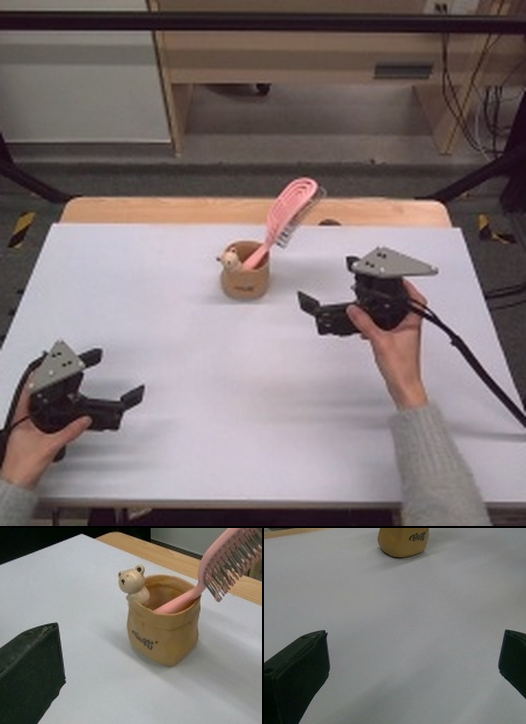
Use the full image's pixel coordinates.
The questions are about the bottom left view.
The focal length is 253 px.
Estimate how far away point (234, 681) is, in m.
0.268
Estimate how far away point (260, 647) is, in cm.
30.6
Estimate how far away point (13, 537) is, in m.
1.260
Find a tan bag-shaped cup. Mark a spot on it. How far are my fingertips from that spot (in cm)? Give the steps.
Where the fingertips would meet: pixel (181, 629), depth ≈ 11.2 cm
Tan bag-shaped cup: pixel (164, 630), depth ≈ 25.1 cm
Ahead = object depth - fingertip depth = 25.1 - 11.2 = 13.9 cm
Right of the fingertips ≈ -0.7 cm
Down from the fingertips ≈ 0.9 cm
Straight-line distance = sqrt(ahead^2 + right^2 + down^2) = sqrt(13.9^2 + (-0.7)^2 + 0.9^2) = 13.9 cm
